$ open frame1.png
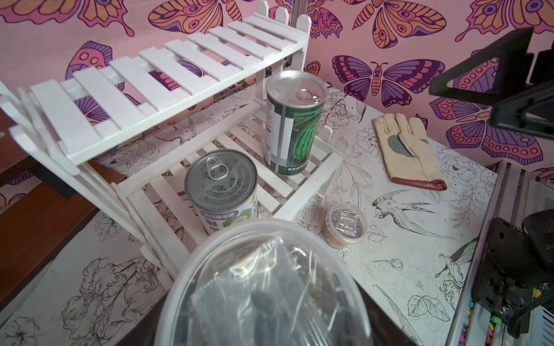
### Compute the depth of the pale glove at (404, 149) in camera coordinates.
About 52.2cm

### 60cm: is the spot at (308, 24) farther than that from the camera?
No

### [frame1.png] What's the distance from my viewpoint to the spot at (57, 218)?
About 36.8cm

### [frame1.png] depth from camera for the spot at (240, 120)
About 37.0cm

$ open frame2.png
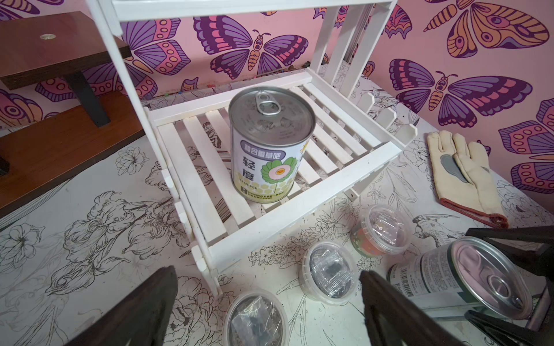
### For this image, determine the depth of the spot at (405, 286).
About 26.6cm

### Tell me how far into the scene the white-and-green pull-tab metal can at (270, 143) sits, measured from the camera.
About 14.5cm

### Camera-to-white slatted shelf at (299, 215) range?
About 19.2cm

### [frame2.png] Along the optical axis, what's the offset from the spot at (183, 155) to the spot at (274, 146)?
About -8.6cm

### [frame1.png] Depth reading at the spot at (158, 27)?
About 43.1cm

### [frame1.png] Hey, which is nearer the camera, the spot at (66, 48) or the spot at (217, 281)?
The spot at (217, 281)

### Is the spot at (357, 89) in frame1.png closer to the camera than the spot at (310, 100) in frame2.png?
No

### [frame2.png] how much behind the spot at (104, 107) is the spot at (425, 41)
About 13.7cm

